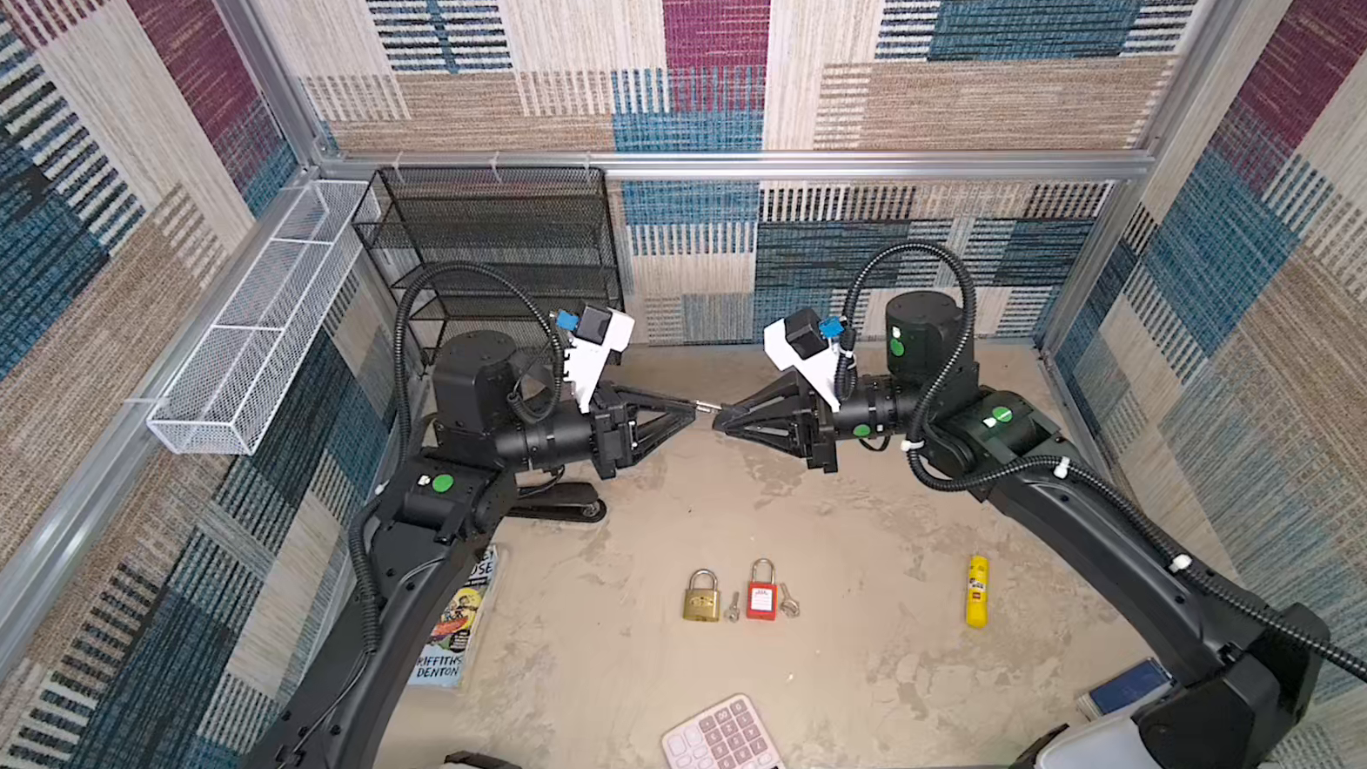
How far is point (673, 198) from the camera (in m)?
1.048
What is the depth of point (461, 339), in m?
0.533
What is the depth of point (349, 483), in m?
1.035
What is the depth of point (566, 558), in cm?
97.2
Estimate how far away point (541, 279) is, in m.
1.158
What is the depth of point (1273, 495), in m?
0.786
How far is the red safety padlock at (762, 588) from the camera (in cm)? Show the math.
Real size ≈ 9.3 cm
Edge pixels: (762, 556), (762, 621)
Size in pixels = 621 - 556 = 65 px
Focal length ≈ 660 px
Depth = focal length × real size / size in pixels = 660 × 9.3 / 65 = 94.4 cm
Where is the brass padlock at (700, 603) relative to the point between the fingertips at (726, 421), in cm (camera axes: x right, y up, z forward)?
-2.8, -25.2, 26.8
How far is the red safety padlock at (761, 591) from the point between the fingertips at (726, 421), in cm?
36.3
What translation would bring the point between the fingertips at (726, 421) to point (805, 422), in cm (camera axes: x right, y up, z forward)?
7.0, 0.0, -4.4
